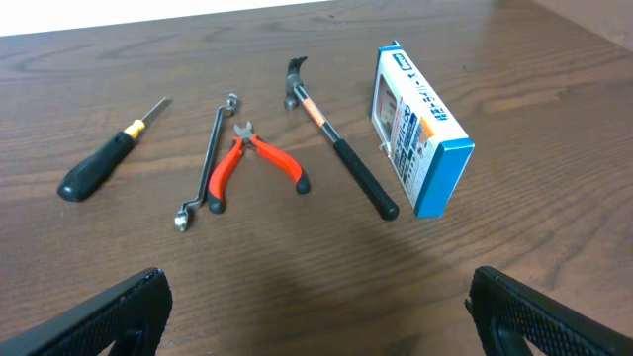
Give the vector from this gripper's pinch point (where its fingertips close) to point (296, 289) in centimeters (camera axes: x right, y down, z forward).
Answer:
(-1.1, 4.0, 12.0)

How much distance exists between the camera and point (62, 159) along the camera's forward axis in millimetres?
295

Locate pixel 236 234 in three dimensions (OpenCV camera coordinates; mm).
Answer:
(-58, 44, 243)

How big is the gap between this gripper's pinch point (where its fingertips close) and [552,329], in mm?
57

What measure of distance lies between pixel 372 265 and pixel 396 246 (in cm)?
2.4

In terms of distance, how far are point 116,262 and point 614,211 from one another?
385 mm

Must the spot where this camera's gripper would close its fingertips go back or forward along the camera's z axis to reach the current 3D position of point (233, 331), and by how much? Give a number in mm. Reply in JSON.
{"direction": "forward", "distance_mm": 102}

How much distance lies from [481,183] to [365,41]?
0.272m

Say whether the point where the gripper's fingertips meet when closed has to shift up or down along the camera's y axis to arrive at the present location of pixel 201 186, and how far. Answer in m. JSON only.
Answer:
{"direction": "up", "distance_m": 0.027}

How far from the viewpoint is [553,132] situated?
12.60 inches

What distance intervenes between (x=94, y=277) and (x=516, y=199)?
12.88 inches

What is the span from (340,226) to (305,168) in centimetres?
6.7

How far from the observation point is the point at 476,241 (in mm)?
238

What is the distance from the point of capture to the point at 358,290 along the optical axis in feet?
0.702

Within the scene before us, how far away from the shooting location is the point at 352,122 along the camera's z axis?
331mm

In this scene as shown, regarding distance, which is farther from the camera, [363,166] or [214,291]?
[363,166]

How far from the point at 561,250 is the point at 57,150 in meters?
0.439

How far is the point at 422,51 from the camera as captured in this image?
16.91 inches

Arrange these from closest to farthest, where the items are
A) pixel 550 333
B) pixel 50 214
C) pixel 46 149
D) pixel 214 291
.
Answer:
pixel 550 333 → pixel 214 291 → pixel 50 214 → pixel 46 149

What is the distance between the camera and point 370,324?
199mm

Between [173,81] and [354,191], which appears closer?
[354,191]

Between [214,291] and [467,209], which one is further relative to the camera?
[467,209]

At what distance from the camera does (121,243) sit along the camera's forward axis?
0.779 feet

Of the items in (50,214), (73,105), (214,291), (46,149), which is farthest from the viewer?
(73,105)

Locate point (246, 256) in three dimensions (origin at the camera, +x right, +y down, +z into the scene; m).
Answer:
(-0.048, 0.057, 0.231)

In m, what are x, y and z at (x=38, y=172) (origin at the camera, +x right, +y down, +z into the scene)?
(-0.247, -0.004, 0.285)

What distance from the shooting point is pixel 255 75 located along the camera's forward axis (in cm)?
39.1
